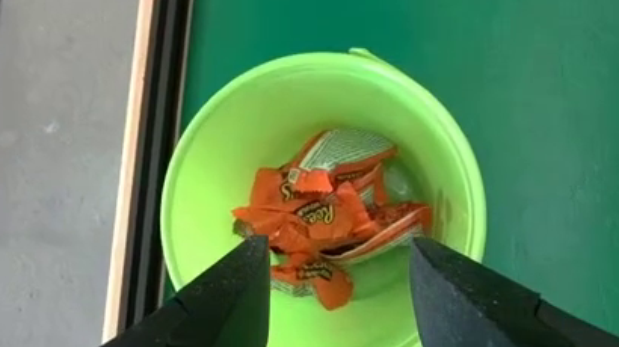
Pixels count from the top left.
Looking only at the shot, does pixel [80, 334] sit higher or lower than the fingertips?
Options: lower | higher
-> lower
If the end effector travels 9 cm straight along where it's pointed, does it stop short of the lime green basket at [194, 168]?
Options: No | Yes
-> Yes
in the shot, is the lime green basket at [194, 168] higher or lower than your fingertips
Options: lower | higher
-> higher
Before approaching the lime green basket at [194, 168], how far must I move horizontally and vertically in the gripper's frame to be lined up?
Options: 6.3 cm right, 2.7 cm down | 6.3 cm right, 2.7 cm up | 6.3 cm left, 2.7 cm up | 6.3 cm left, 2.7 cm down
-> 6.3 cm left, 2.7 cm down
